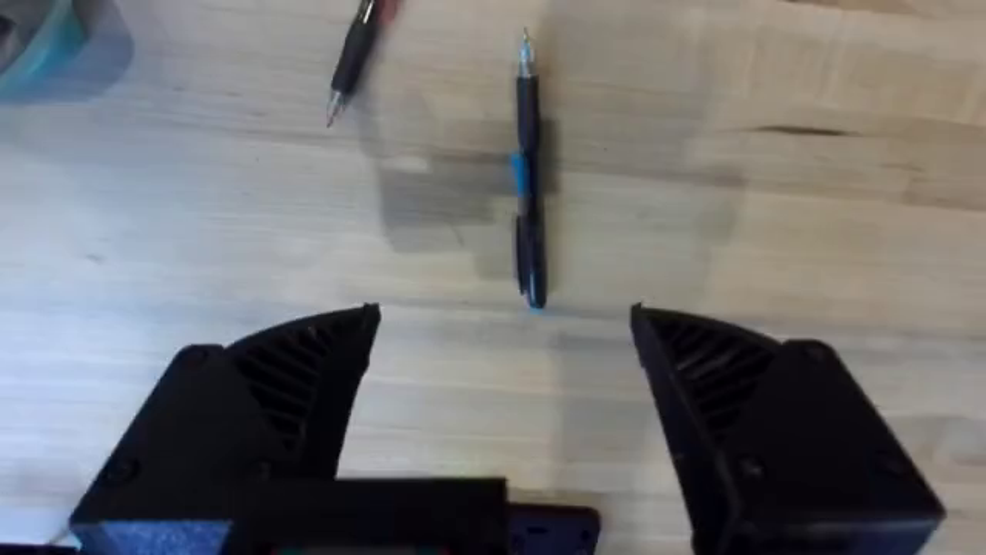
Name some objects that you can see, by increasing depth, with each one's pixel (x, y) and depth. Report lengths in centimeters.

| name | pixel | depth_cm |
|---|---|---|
| teal bowl | [60, 36] | 24.1 |
| black pen | [362, 33] | 25.9 |
| black pen | [530, 228] | 30.4 |

